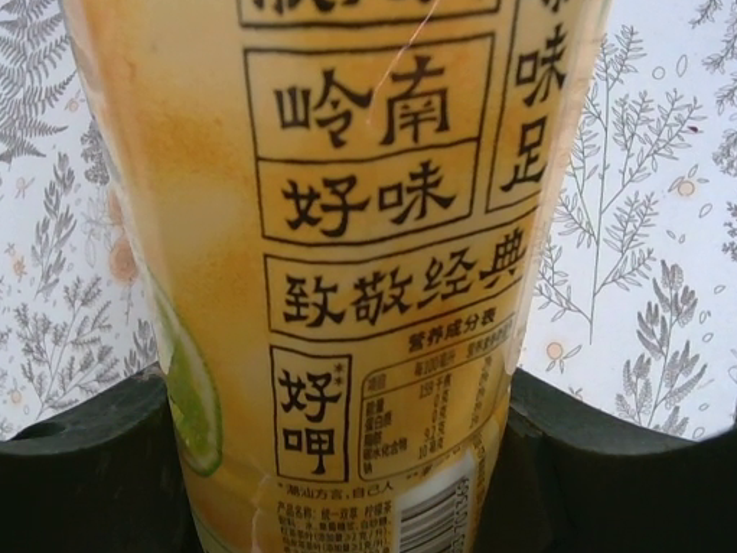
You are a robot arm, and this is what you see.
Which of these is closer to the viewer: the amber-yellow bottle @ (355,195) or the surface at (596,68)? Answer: The amber-yellow bottle @ (355,195), it seems.
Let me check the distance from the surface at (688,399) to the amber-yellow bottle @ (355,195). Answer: Best guess: 30.2 cm.
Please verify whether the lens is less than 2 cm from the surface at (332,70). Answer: No
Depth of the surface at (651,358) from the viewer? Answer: The depth is 30.1 cm.
